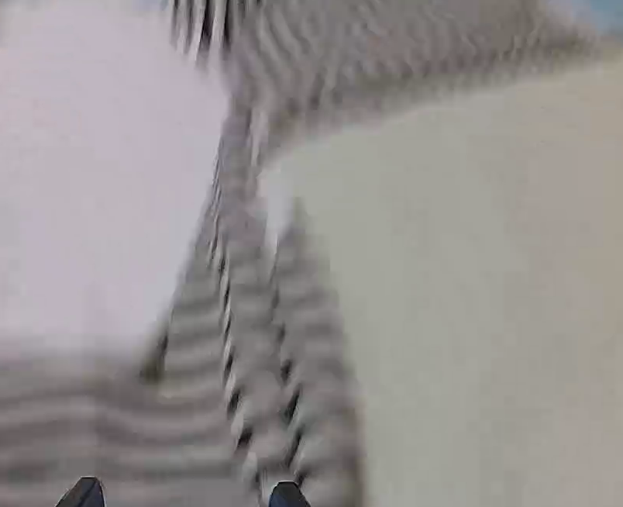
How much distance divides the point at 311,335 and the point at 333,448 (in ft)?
0.17

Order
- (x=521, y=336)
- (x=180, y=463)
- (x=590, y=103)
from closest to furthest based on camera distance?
(x=180, y=463) → (x=521, y=336) → (x=590, y=103)

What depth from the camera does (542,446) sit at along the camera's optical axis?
0.703 feet

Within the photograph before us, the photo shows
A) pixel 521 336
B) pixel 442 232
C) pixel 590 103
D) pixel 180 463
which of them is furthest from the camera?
pixel 590 103

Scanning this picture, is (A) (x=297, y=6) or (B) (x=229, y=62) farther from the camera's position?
(A) (x=297, y=6)

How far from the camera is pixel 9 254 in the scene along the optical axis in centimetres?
26.1

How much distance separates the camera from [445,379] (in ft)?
0.76

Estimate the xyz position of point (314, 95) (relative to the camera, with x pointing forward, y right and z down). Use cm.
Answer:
(36.0, 0.5, -10.0)

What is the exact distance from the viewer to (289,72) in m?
0.38

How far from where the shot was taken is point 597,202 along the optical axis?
12.31 inches

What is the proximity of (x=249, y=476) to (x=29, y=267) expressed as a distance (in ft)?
0.49

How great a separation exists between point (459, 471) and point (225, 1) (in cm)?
37.5

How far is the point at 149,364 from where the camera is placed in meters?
0.22

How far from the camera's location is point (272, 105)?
35.2 cm

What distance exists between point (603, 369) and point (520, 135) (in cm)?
16.5

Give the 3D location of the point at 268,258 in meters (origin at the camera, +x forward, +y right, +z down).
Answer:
(0.267, -0.020, 0.002)

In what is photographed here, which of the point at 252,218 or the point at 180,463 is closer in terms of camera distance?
the point at 180,463

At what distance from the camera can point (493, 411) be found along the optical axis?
0.735 ft

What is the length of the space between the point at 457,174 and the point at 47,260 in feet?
0.73

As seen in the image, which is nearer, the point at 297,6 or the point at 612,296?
the point at 612,296

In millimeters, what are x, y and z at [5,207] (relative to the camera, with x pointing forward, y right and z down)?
(284, -164, -30)

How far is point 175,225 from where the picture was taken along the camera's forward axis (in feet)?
0.91

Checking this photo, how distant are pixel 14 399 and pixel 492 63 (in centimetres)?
38.4
